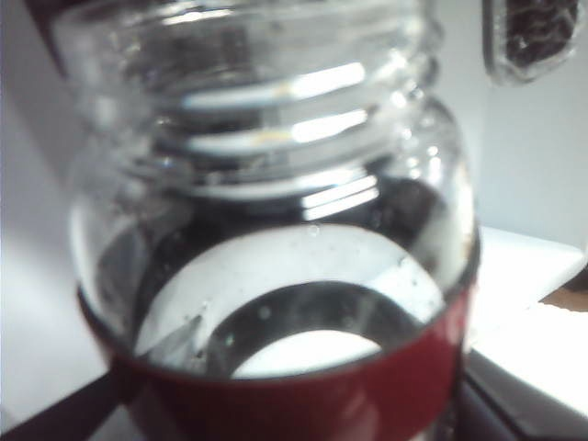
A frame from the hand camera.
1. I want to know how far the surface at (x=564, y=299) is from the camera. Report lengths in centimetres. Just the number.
21.2
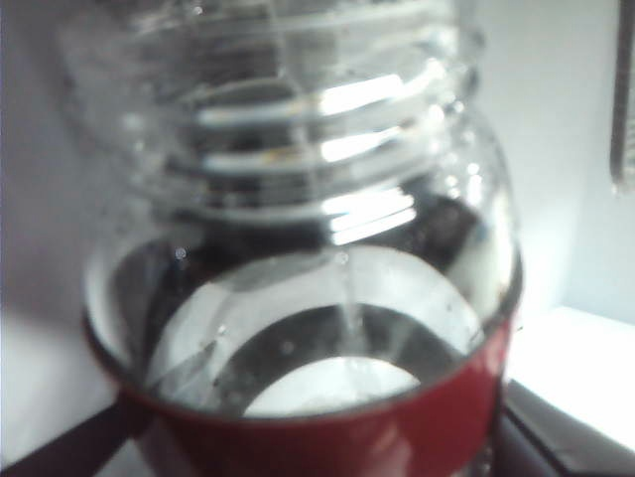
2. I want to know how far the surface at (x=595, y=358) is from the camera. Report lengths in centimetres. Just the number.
21.6
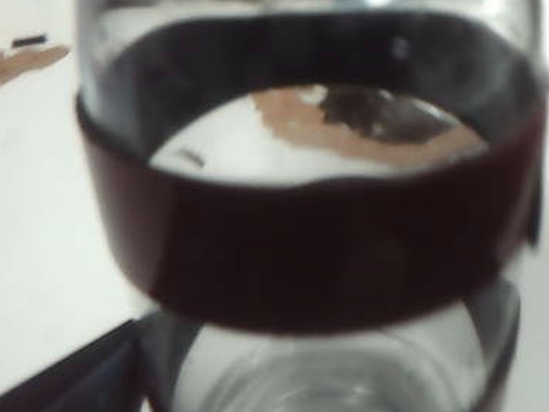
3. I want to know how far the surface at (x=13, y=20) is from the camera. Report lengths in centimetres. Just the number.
36.3
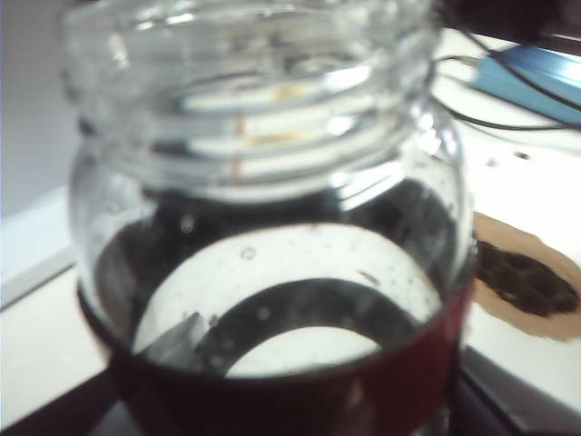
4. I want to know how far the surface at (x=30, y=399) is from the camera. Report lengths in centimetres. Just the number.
19.4
